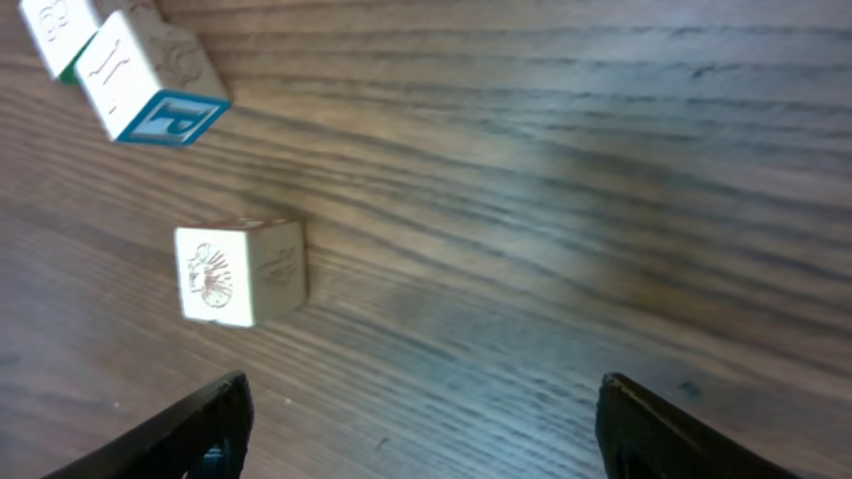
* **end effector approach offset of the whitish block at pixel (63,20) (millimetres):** 90
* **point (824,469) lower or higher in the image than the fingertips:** lower
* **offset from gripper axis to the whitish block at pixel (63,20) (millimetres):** left: 122, up: 78
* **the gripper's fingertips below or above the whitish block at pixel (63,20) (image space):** below
